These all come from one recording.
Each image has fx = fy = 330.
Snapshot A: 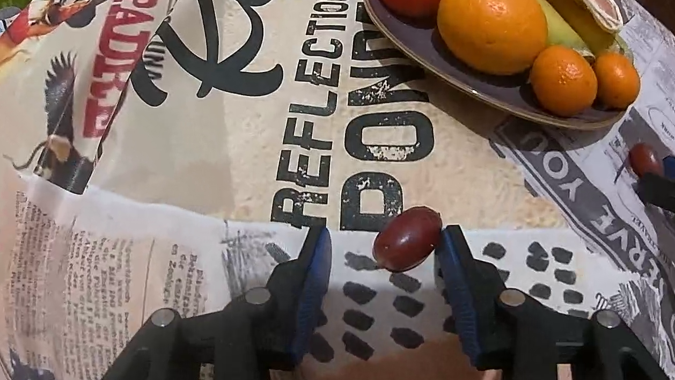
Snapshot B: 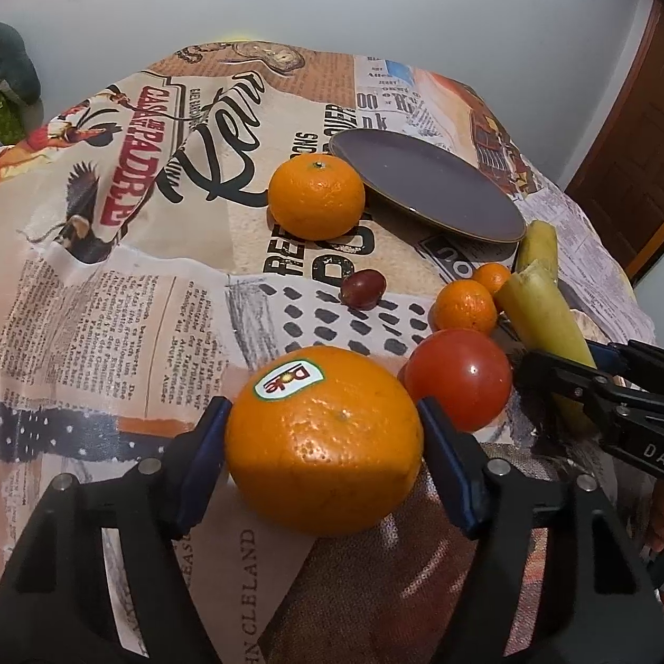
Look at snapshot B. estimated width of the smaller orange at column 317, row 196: 62 mm
